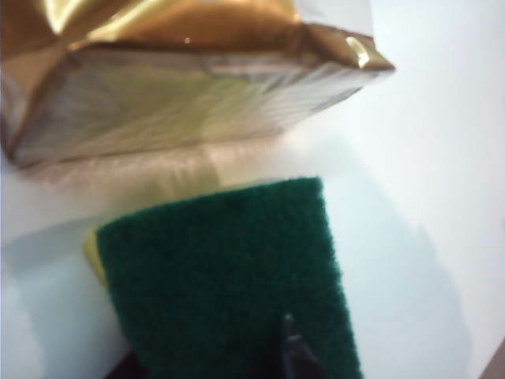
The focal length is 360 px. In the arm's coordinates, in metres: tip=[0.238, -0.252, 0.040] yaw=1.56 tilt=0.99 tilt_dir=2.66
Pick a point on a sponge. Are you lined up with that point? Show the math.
Sponge: pixel (229, 275)
Where the gripper would land if it went straight down: (224, 334)
Offset right in the picture ≈ -0.006 m
Offset up in the picture ≈ 0.014 m
Picture right, in the arm's axes = (cos(yaw), sin(yaw)) = (cos(1.56), sin(1.56)) = (0.011, 1.000)
Picture up, in the arm's axes = (-sin(yaw), cos(yaw)) = (-1.000, 0.011)
Move = offset right * picture right + offset up * picture up = -0.006 * (0.011, 1.000) + 0.014 * (-1.000, 0.011) = (-0.014, -0.006) m
Goal = tip + move = (0.238, -0.252) + (-0.014, -0.006) = (0.224, -0.258) m
Length of the move = sqrt((-0.014)^2 + (-0.006)^2) = 0.015 m
Lined up (within 0.02 m)? 0.015 < 0.02, so yes
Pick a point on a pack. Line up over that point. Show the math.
Pack: pixel (181, 86)
Where the gripper would land if it went straight down: (224, 334)
Offset right in the picture ≈ -0.029 m
Offset up in the picture ≈ 0.051 m
Picture right, in the arm's axes = (cos(yaw), sin(yaw)) = (cos(1.56), sin(1.56)) = (0.011, 1.000)
Picture up, in the arm's axes = (-sin(yaw), cos(yaw)) = (-1.000, 0.011)
Move = offset right * picture right + offset up * picture up = -0.029 * (0.011, 1.000) + 0.051 * (-1.000, 0.011) = (-0.051, -0.028) m
Goal = tip + move = (0.238, -0.252) + (-0.051, -0.028) = (0.187, -0.280) m
Length of the move = sqrt((-0.051)^2 + (-0.028)^2) = 0.058 m
Lined up before the move (within 0.02 m)? 0.058 >= 0.02, so no
